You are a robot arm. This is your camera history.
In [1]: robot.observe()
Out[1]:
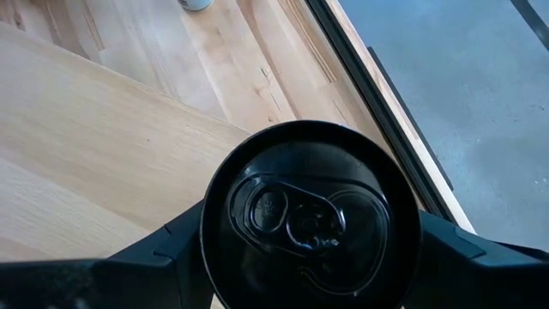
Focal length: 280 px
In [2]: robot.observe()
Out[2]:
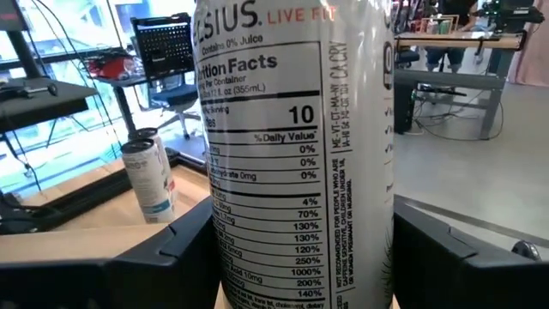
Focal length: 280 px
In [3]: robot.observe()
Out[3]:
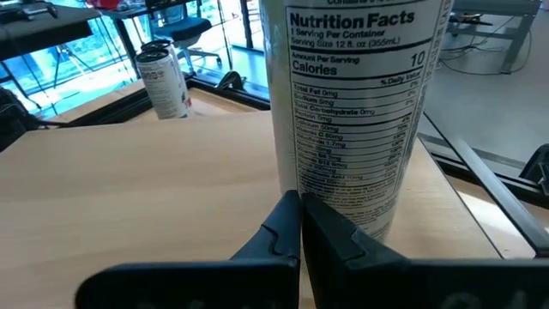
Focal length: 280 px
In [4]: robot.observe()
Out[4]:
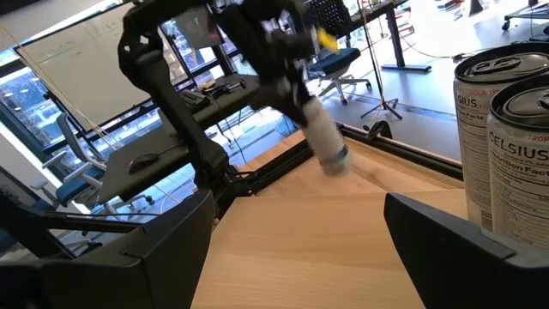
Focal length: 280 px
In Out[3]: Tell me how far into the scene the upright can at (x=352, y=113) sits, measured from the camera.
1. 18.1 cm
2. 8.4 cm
2
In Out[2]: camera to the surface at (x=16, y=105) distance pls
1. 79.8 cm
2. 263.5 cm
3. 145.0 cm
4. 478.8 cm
1
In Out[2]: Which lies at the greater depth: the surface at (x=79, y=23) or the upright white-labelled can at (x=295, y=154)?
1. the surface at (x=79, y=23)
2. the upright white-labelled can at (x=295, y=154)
1
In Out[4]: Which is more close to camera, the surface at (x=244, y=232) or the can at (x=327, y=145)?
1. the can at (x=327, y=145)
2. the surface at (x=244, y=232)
2
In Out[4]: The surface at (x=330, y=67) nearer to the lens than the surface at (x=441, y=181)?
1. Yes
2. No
2
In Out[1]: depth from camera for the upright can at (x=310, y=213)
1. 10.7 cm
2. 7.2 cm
2
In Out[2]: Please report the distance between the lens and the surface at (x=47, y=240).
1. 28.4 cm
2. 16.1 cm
1
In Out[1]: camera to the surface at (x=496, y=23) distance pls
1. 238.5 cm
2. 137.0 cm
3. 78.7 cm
2
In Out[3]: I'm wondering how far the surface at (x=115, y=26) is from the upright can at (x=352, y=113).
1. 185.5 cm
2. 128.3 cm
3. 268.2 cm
3
